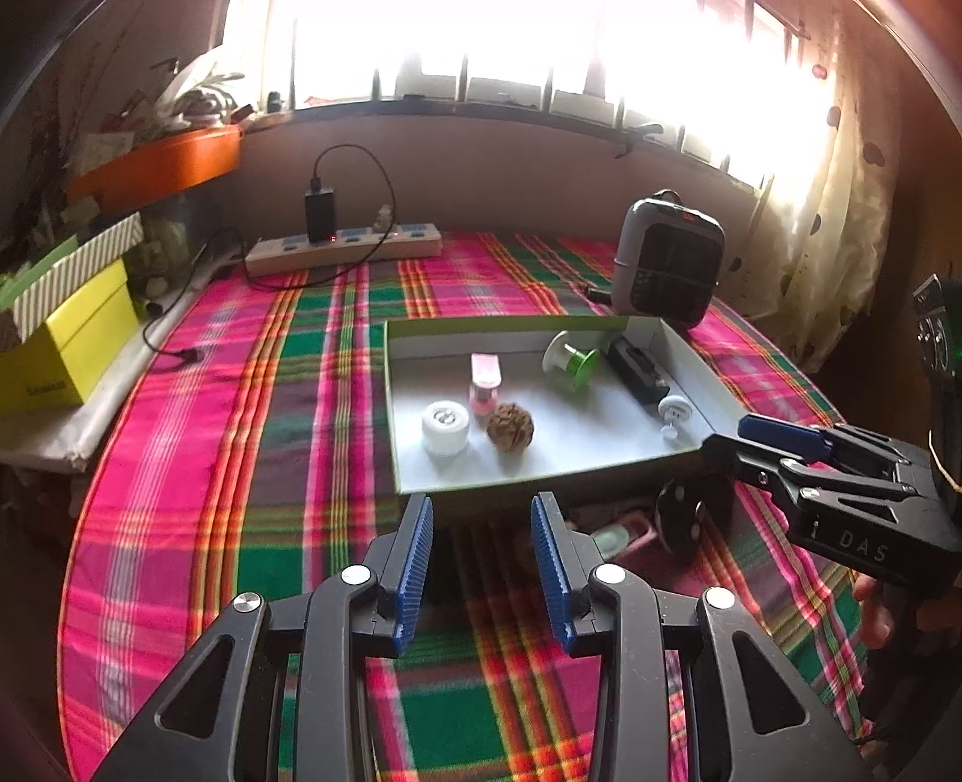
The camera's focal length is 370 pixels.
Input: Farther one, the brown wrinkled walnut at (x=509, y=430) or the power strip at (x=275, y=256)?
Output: the power strip
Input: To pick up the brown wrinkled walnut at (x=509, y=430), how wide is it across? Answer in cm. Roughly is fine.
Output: 3 cm
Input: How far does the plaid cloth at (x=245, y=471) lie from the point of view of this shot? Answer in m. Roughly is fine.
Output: 0.19 m
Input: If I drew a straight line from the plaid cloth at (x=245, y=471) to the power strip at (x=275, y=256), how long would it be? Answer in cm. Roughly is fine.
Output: 31 cm
